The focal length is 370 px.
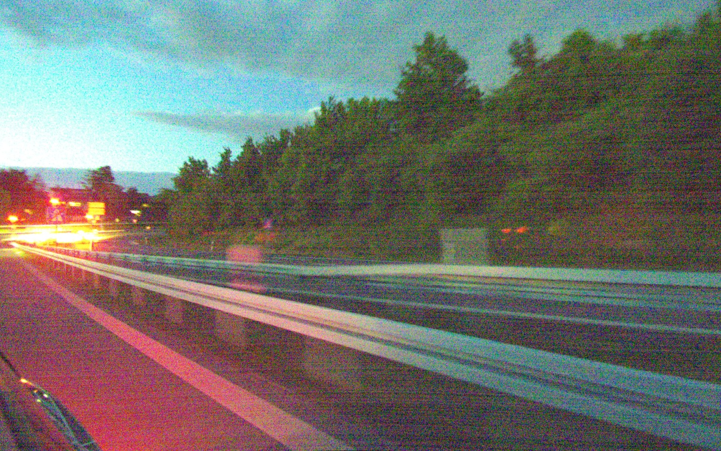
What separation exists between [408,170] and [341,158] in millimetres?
11729

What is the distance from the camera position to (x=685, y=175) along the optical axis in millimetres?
16512

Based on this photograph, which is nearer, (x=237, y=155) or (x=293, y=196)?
(x=293, y=196)

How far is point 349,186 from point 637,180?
18.9 metres

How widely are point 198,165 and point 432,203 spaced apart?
49.0 metres

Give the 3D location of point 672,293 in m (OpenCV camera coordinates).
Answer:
(3.75, 0.80, 4.43)

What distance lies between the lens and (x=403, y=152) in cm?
3640

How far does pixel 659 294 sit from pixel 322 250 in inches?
973

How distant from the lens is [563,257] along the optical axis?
17626mm

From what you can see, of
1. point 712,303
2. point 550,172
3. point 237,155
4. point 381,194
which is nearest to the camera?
point 712,303

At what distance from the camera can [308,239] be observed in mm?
30862

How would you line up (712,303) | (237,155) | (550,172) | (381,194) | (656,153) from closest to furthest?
(712,303) < (656,153) < (550,172) < (381,194) < (237,155)

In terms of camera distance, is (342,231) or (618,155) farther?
(342,231)

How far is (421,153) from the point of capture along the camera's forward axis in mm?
30193

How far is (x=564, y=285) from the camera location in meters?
5.30

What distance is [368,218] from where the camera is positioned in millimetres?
28765

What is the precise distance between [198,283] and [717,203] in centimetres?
2100

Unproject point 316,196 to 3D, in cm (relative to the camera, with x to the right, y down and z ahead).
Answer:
(-353, -252, 3476)

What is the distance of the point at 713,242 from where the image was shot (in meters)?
15.2

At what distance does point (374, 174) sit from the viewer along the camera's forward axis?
30.5 metres

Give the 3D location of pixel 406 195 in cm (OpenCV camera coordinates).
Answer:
(399, -209, 2865)

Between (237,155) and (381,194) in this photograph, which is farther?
(237,155)

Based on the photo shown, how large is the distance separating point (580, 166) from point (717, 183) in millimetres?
5678
